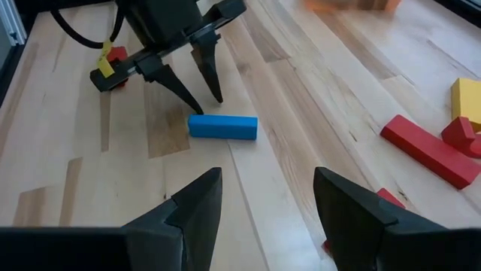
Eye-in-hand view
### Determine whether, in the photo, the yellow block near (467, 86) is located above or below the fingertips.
Above

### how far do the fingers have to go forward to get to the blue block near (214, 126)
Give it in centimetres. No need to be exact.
Roughly 16 centimetres

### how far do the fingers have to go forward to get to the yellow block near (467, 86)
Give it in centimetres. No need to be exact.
Roughly 21 centimetres

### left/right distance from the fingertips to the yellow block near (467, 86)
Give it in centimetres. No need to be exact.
26 centimetres right

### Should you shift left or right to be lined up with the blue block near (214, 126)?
Left

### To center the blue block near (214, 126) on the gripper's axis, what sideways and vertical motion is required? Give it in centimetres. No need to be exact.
4 centimetres left and 3 centimetres down

